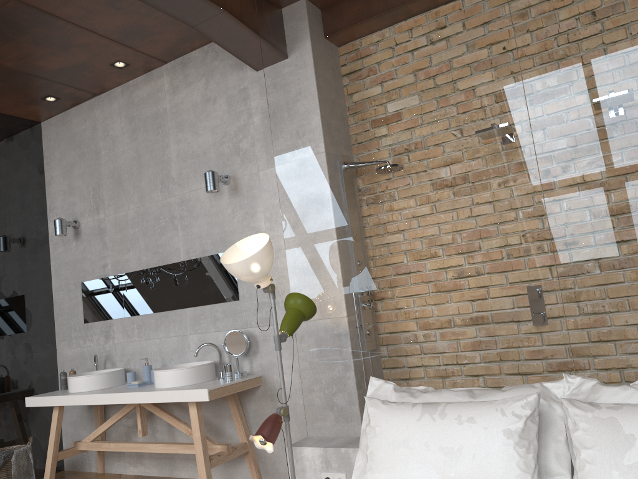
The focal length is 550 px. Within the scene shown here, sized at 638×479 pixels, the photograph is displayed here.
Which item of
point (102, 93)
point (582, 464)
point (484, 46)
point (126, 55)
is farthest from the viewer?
point (102, 93)

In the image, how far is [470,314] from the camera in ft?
8.54

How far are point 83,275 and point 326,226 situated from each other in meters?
3.05

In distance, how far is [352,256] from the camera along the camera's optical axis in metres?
2.94

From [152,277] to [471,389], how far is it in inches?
120

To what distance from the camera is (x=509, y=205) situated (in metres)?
2.53

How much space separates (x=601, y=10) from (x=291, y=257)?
191cm

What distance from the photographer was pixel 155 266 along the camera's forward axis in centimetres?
461

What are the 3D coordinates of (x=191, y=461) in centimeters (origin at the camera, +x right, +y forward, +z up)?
(-99, 431, -173)

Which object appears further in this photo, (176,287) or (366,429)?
(176,287)

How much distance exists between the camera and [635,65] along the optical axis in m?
2.29

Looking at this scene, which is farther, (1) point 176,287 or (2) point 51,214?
(2) point 51,214

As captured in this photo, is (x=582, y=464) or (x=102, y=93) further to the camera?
(x=102, y=93)

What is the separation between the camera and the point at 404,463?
2.08m

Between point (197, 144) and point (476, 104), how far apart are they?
2482 millimetres

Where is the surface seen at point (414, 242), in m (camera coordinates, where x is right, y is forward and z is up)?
(0.48, 2.76, -0.01)

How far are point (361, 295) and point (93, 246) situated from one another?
3.13 m

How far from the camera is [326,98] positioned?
3.06 meters

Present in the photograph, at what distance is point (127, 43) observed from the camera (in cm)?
425

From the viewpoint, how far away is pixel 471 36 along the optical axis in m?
2.65

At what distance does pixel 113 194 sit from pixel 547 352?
3.89 meters

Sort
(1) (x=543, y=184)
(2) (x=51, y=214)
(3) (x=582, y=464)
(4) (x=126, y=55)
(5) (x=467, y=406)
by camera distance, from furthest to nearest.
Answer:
(2) (x=51, y=214)
(4) (x=126, y=55)
(1) (x=543, y=184)
(5) (x=467, y=406)
(3) (x=582, y=464)

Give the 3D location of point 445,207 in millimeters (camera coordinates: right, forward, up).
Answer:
(613, 2686, 156)
